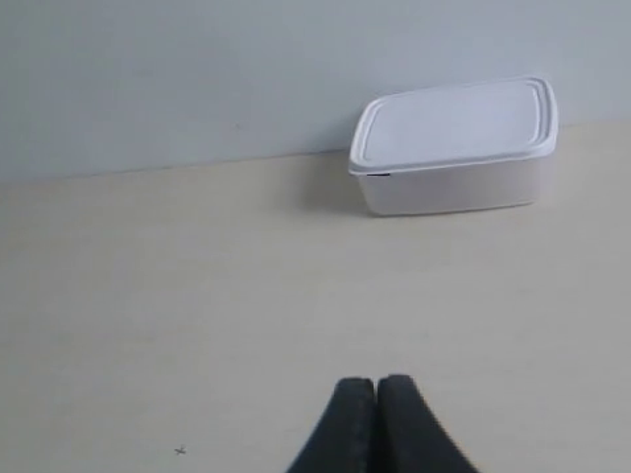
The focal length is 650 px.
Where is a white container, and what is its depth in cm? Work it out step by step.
Location: (454, 145)
Edge pixels: (349, 161), (558, 137)
Apparent size = sqrt((558 - 349)^2 + (161 - 137)^2) = 210 px
Actual size: about 18.2 cm
Distance = focal length * actual size / apparent size = 650 * 18.2 / 210 = 56.3 cm
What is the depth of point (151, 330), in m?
0.579
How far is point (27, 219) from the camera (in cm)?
78.2
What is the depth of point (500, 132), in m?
0.573
